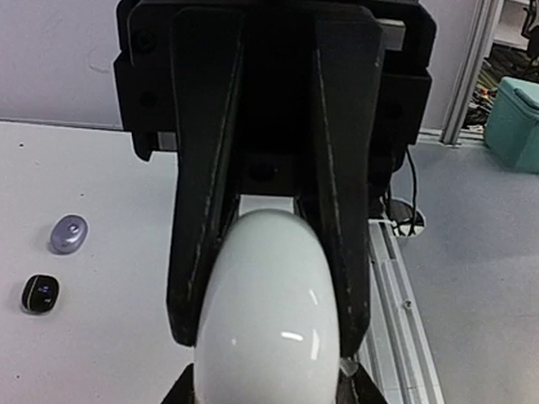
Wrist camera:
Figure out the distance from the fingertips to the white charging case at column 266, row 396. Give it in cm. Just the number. 4.7
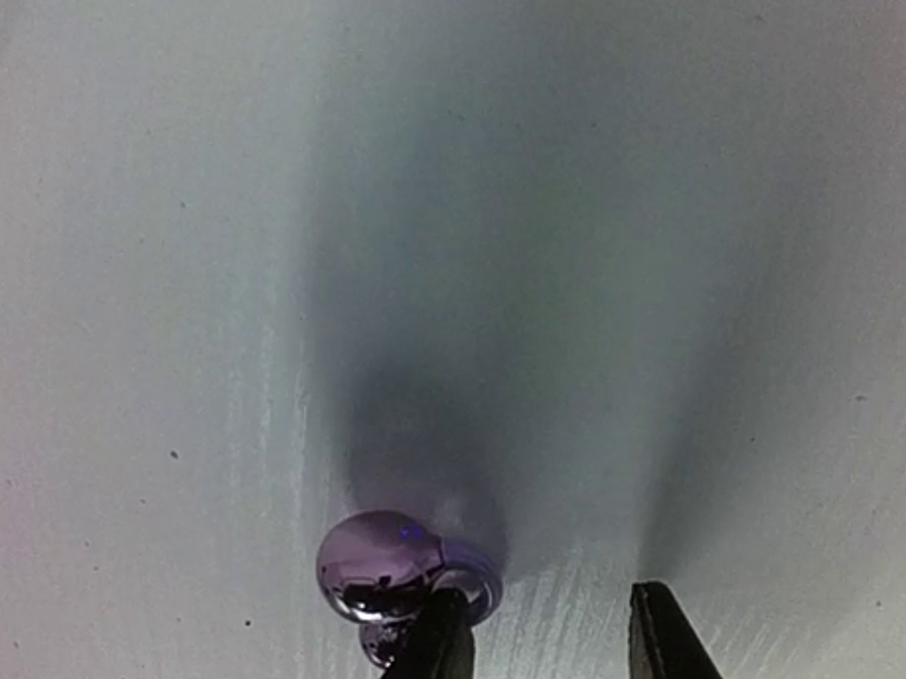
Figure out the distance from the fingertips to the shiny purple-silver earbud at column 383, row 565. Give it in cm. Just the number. 2.6
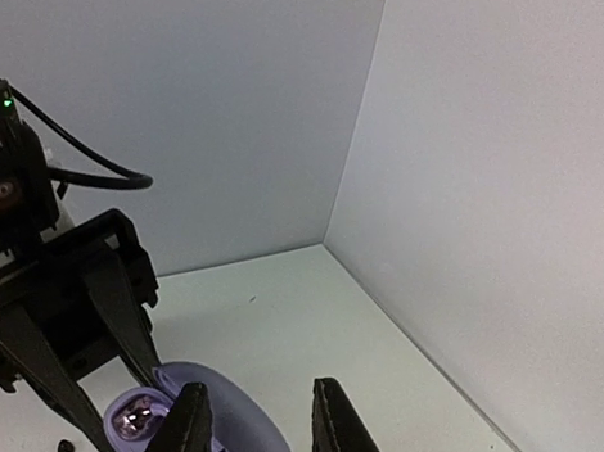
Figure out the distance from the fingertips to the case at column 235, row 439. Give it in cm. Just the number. 3.6
